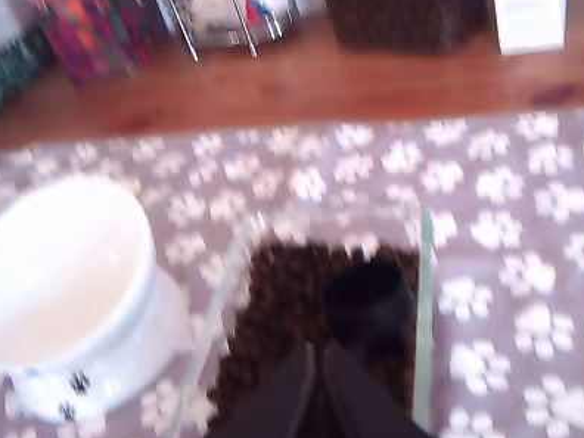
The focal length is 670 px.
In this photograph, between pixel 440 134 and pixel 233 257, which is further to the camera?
pixel 440 134

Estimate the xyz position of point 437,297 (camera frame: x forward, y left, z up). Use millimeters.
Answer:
(397, -87, -47)

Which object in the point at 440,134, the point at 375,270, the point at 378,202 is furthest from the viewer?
the point at 440,134

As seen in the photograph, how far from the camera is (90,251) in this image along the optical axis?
44.4 cm

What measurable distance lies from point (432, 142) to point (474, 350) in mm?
204

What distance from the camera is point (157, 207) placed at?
0.56m

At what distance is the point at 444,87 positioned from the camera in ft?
1.89

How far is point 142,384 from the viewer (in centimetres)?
40.9

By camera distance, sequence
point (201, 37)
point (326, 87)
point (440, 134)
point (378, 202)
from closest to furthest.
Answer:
point (378, 202) < point (440, 134) < point (326, 87) < point (201, 37)

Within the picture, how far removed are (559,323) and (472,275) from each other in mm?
61

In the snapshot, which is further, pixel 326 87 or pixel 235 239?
pixel 326 87

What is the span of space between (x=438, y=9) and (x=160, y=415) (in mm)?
415

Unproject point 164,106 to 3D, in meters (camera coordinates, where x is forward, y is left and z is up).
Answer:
(0.702, 0.133, 0.117)

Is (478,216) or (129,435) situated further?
(478,216)

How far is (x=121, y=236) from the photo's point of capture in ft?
1.40

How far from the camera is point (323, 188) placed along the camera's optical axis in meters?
0.51

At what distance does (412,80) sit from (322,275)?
11.10 inches

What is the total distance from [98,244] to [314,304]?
6.22 inches

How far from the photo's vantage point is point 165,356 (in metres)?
0.42

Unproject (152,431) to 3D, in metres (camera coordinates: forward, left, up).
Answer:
(0.384, 0.080, -0.121)

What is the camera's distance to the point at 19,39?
0.84 m

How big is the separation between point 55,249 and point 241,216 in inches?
5.44

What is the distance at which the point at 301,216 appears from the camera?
0.49 m
